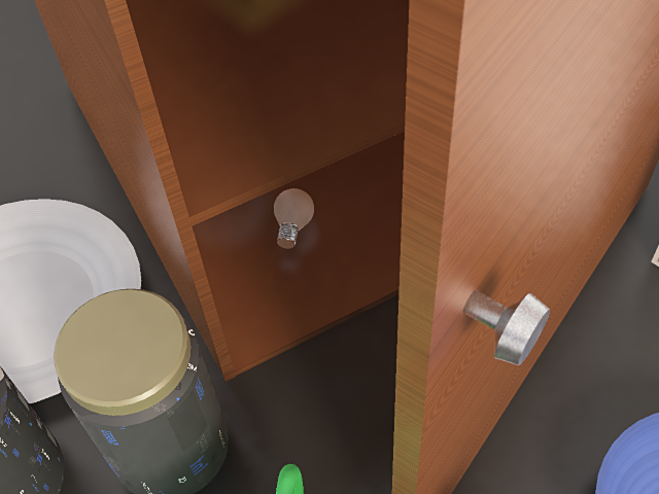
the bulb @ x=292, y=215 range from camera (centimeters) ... 67.8
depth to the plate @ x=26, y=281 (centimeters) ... 69.1
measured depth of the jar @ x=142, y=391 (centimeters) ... 47.9
